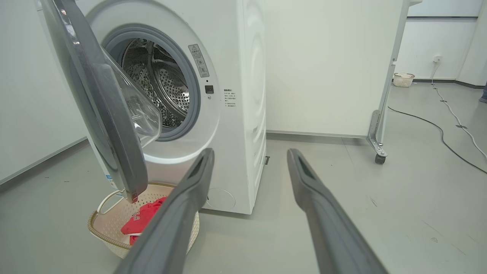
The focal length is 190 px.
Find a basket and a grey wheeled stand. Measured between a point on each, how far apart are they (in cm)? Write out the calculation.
Basket: pixel (107, 222), depth ≈ 56.8 cm
Grey wheeled stand: pixel (381, 155), depth ≈ 90.5 cm
Difference in the image plane ≈ 111.0 cm
Depth difference = 90.5 − 56.8 = 33.7 cm
Distance = √(difference in the image plane² + depth difference²) = √(111.0² + 33.7²) = 116.0 cm
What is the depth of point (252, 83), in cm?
55.2
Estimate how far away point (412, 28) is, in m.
2.677
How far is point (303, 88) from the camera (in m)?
0.995
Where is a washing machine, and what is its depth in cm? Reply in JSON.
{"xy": [124, 53], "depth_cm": 50.6}
